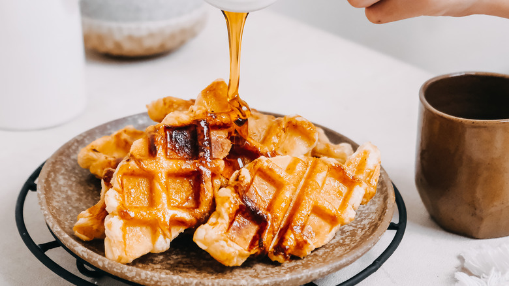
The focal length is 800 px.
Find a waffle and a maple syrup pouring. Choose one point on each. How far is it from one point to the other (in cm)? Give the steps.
Waffle: pixel (288, 205), depth ≈ 49.5 cm
Maple syrup pouring: pixel (234, 72), depth ≈ 54.0 cm
Gap in the image plane ≈ 9.2 cm
Depth gap = 54.0 − 49.5 = 4.5 cm
Distance = √(gap in the image plane² + depth gap²) = √(9.2² + 4.5²) = 10.2 cm
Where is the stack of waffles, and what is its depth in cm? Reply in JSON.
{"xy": [222, 182], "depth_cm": 50.8}
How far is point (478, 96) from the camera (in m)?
0.59
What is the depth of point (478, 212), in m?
0.55
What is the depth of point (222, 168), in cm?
51.1
